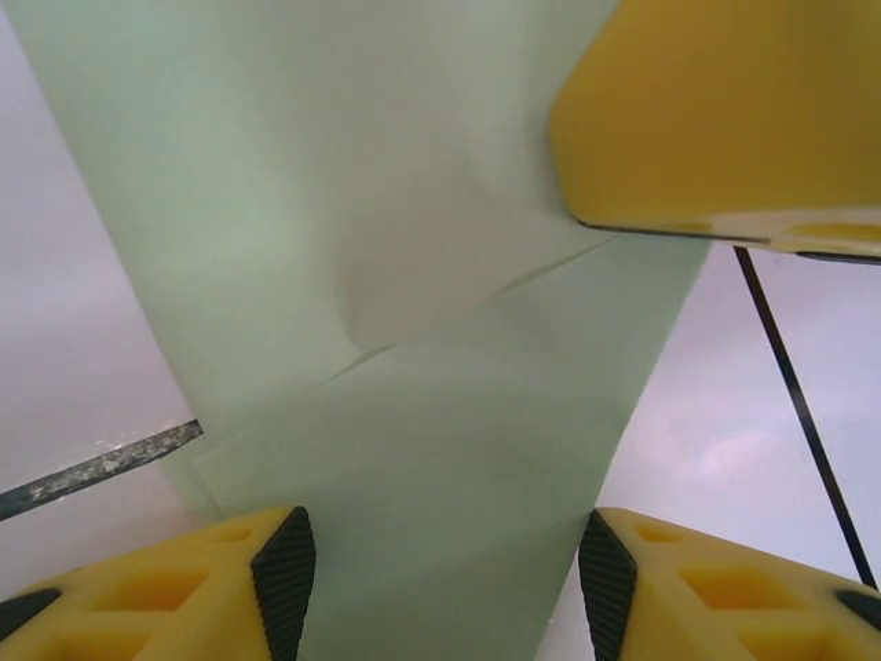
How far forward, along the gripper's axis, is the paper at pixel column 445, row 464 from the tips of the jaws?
0.014 m.
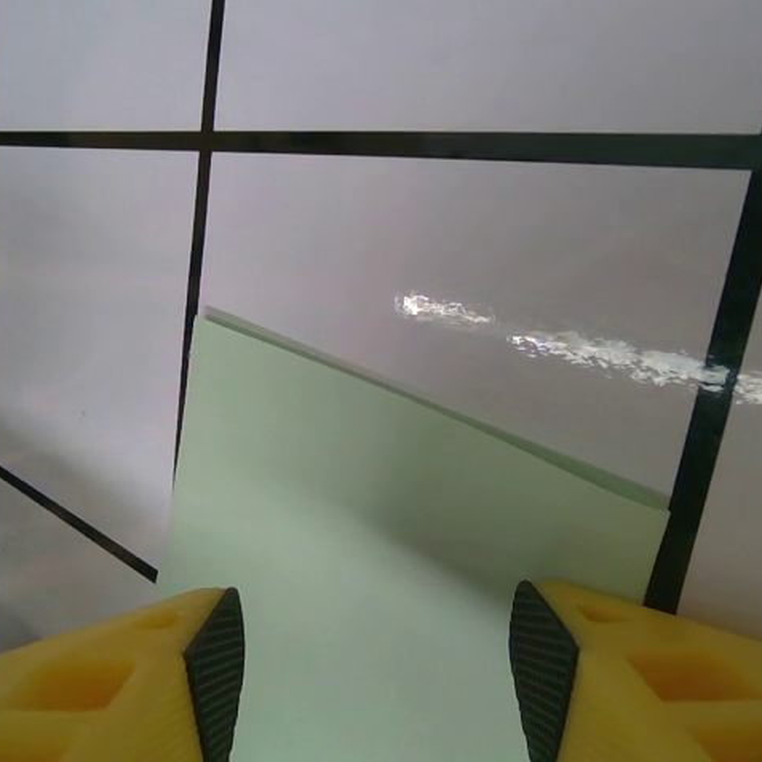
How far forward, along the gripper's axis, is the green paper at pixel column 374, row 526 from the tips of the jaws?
0.019 m.
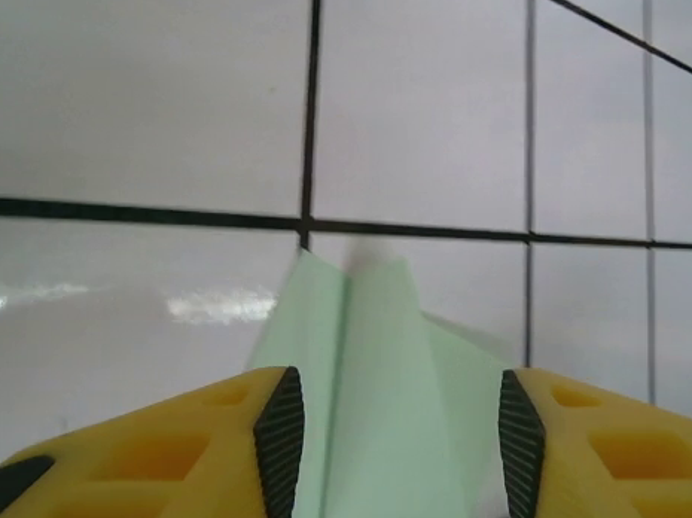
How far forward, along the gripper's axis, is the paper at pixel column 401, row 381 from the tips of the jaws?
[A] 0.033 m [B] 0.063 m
B
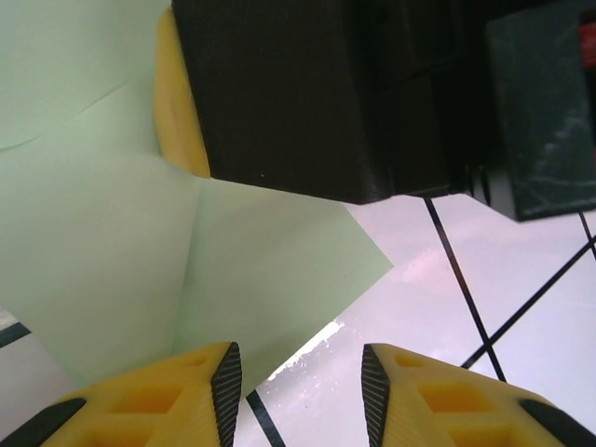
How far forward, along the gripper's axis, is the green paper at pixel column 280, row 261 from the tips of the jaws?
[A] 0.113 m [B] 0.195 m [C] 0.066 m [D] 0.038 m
D
